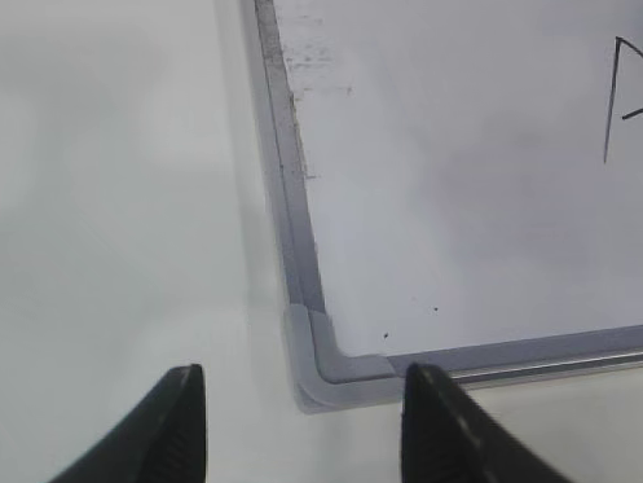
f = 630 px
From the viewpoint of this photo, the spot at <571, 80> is 35.9 centimetres away.
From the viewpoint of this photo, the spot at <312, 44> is 35.2 centimetres away.
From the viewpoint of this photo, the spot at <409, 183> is 32.4 centimetres away.
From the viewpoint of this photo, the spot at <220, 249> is 30.7 centimetres away.
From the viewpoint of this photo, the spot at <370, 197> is 31.9 centimetres away.
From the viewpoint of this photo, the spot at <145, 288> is 29.6 centimetres away.
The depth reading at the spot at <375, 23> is 36.1 centimetres.
